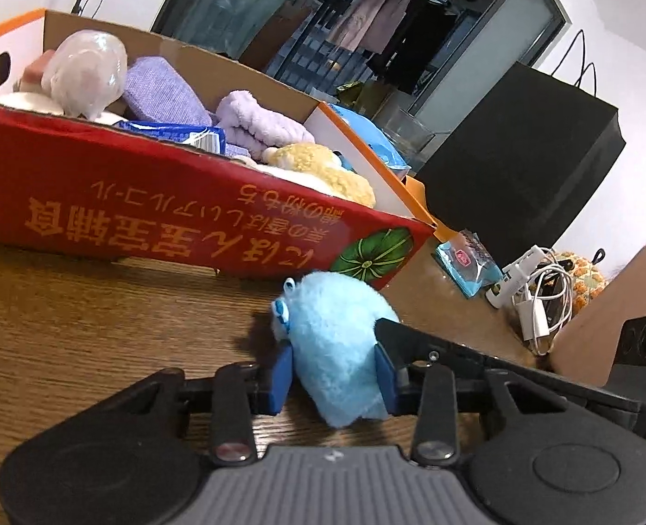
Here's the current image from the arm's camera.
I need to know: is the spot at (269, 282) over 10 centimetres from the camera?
yep
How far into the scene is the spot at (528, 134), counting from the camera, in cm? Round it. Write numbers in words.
forty-four centimetres
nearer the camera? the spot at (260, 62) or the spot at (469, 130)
the spot at (469, 130)
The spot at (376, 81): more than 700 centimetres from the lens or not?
nope
